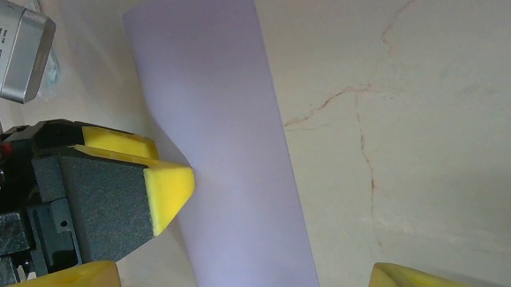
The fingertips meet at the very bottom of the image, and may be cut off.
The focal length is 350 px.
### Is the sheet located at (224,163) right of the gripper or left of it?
left

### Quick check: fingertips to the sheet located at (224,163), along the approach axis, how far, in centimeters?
9.9

